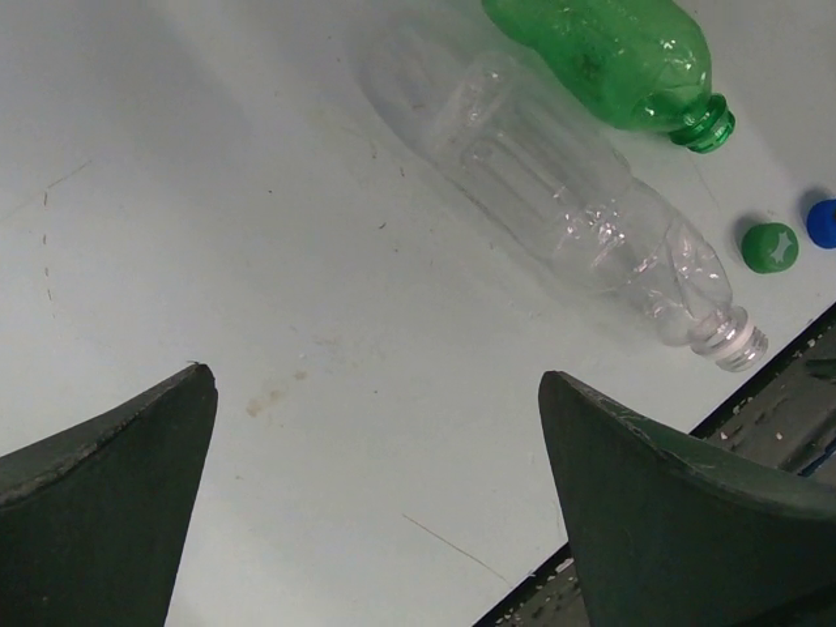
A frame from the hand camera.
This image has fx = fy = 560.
- Slicing the image top to bottom at a point between the blue cap at (828, 238) and the bottle at (480, 111), would the blue cap at (828, 238) be in the left or right half?
= right
- Scanning the photo from top to bottom, which of the bottle at (480, 111) or the blue cap at (828, 238) would you reach last?
= the blue cap
- If you flipped this picture across its horizontal axis, on which side of the bottle at (480, 111) would the blue cap at (828, 238) be: left or right?
= right
